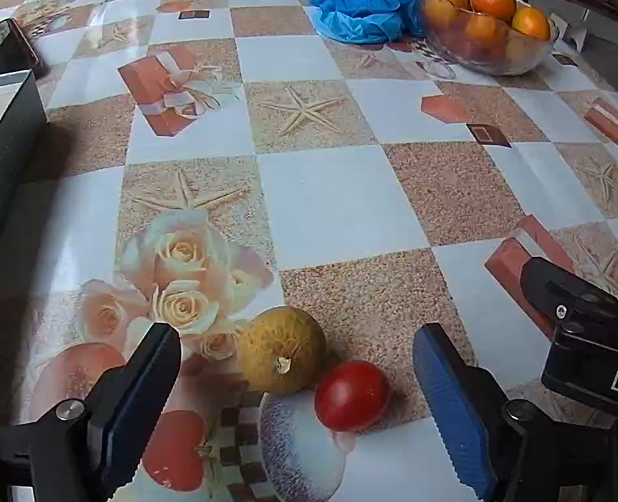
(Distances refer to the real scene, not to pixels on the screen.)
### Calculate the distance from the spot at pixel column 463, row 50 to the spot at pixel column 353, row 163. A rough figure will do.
0.15 m.

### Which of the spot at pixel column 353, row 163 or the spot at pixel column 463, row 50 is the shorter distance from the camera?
The spot at pixel column 353, row 163.

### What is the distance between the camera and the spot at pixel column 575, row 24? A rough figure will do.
1.77 m.

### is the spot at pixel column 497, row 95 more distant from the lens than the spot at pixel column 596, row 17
Nope.

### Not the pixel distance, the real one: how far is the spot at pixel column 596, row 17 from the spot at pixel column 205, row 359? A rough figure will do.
3.02 m.

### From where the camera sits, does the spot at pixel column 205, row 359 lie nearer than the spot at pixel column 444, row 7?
Yep.

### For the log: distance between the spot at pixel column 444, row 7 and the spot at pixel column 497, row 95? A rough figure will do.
0.07 m.

